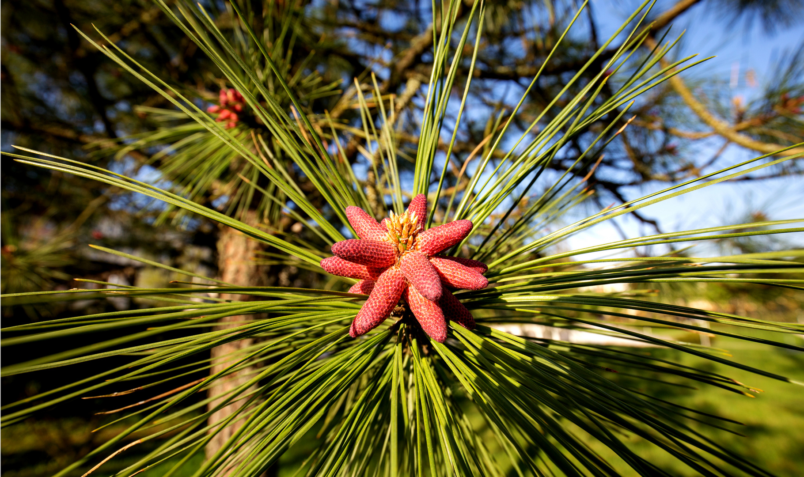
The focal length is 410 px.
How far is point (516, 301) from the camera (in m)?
0.169
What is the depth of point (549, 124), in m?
0.164
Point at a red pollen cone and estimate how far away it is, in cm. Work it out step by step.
Position in the image: (379, 302)
Edges: (354, 337), (401, 272)
Apparent span = √((401 − 354)² + (337 − 272)²) = 80 px
True span ≈ 2.9 cm
Depth = focal length × true span / apparent span = 410 × 2.9 / 80 = 14.9 cm
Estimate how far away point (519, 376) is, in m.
0.152
